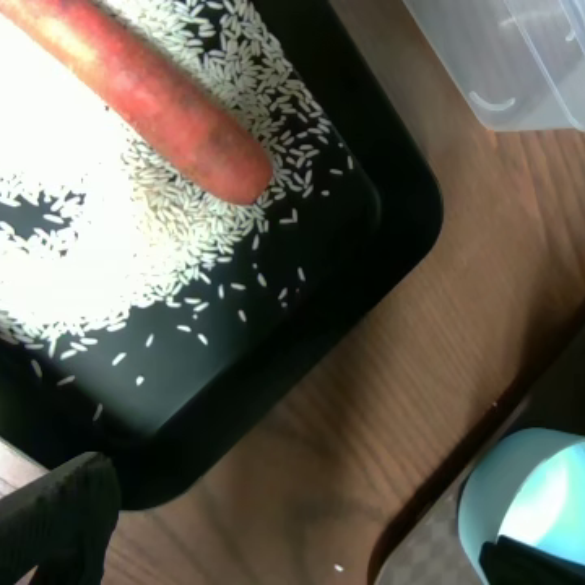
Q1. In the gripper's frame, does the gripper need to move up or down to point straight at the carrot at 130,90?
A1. up

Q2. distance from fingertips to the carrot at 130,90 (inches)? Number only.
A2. 6

